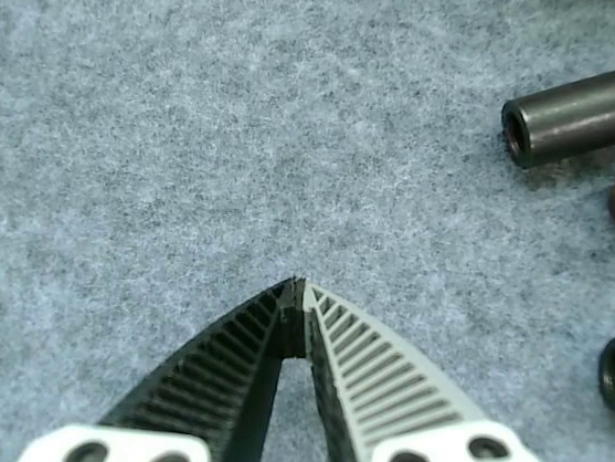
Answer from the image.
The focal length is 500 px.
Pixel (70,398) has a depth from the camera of 14 cm.
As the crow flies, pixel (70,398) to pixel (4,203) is 6 cm.
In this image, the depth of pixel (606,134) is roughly 11 cm.
